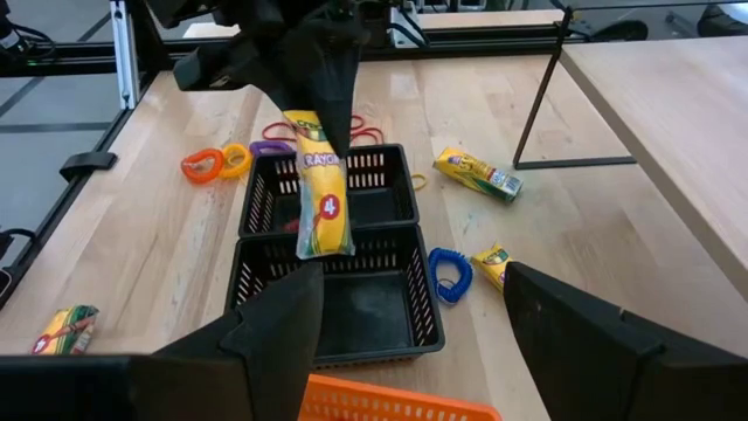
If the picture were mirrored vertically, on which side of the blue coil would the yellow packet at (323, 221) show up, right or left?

left

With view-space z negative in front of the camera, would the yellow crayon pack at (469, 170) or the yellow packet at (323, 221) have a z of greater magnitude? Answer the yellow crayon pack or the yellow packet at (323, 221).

the yellow crayon pack

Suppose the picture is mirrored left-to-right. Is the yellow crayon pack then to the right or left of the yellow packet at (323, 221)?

left

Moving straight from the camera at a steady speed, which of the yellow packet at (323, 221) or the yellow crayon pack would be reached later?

the yellow crayon pack

